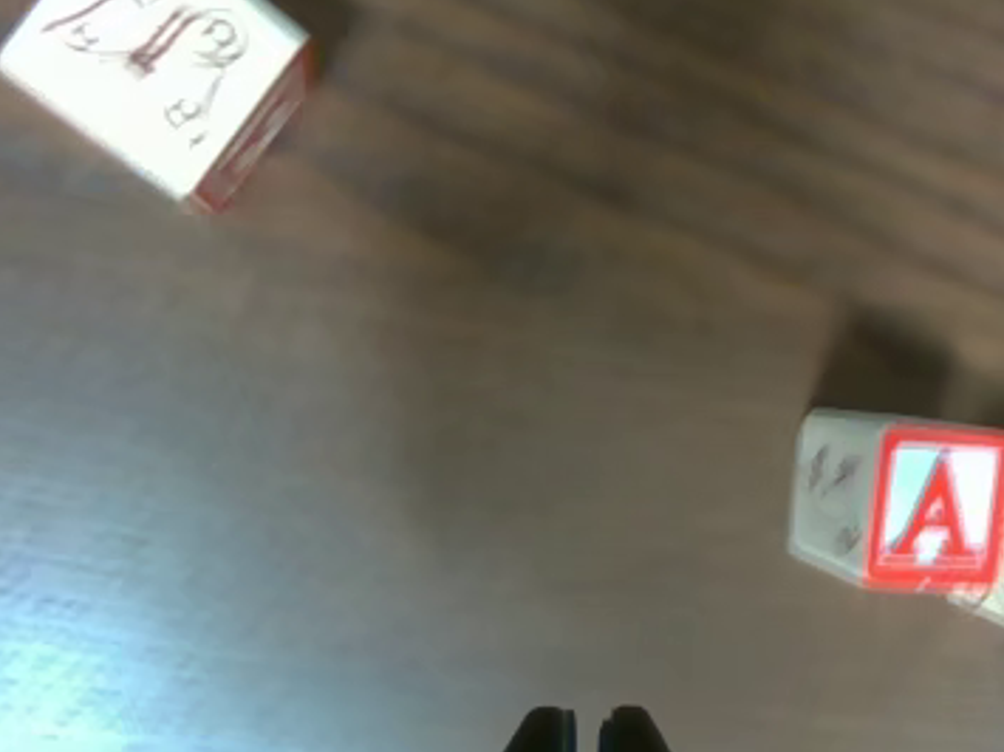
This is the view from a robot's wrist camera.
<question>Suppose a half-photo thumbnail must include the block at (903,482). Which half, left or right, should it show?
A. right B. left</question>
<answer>A</answer>
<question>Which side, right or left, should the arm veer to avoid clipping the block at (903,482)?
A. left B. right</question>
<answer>A</answer>
